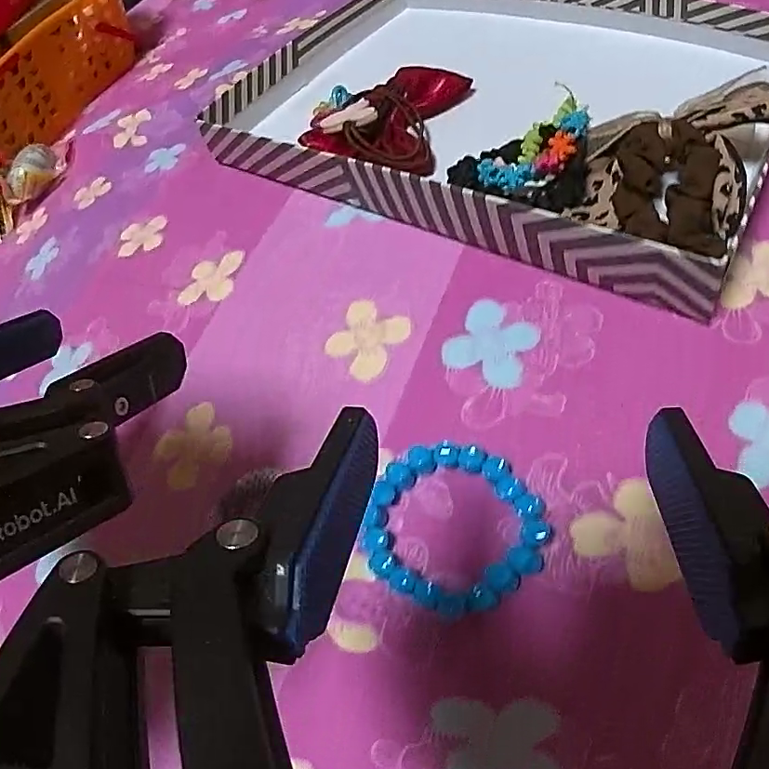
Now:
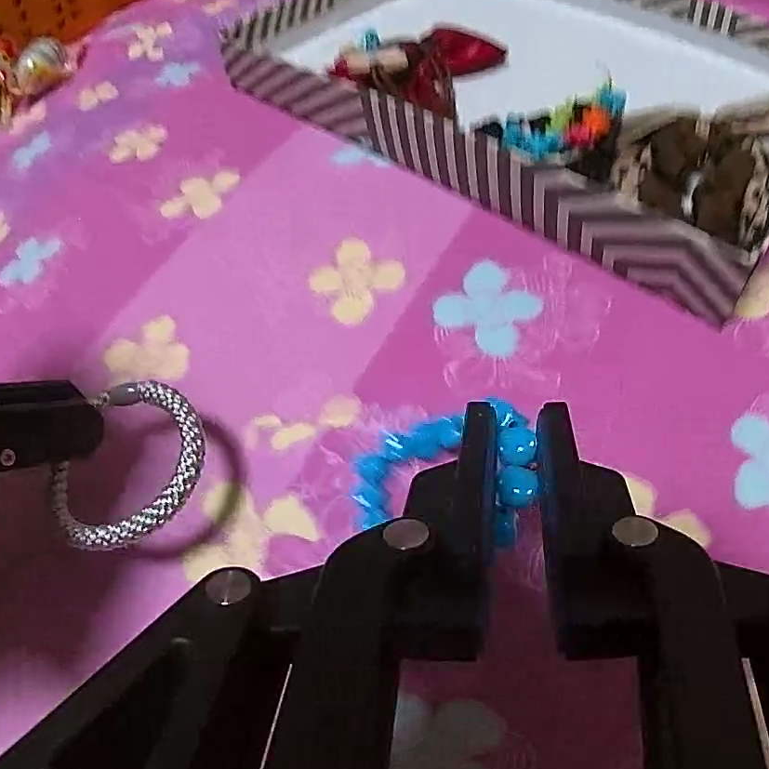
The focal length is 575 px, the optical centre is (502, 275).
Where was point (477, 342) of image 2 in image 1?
[485, 378]
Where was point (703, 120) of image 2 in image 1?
[665, 122]
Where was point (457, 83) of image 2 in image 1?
[428, 123]
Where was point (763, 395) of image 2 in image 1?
[756, 381]
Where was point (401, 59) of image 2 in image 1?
[371, 112]
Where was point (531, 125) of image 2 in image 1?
[504, 156]
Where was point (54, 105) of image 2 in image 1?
[53, 209]
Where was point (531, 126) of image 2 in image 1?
[504, 158]
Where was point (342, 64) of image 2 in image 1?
[317, 128]
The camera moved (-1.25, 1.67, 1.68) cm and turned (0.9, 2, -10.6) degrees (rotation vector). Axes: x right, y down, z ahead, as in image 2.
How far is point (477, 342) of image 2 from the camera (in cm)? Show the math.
Same point in image 1: (485, 378)
Lens distortion: small
Corrected for the turn = (485, 378) rotated by (-0.9, -2, 10.6) degrees = (445, 381)
Shift in y = 381 - 342 = 39 px
Pixels from centre = 381 - 275 = 106 px
Depth = (focal length · move down - pixels from centre · move ahead) / shift = (575 · 1.67 - 106 · 1.68) / 39 = (960.25 - 178.08) / 39 = 782.17 / 39 = 20.1 cm
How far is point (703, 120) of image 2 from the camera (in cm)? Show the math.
Same point in image 1: (665, 122)
Lens distortion: too large to triangulate
Depth by eye ≈ 24.4 cm
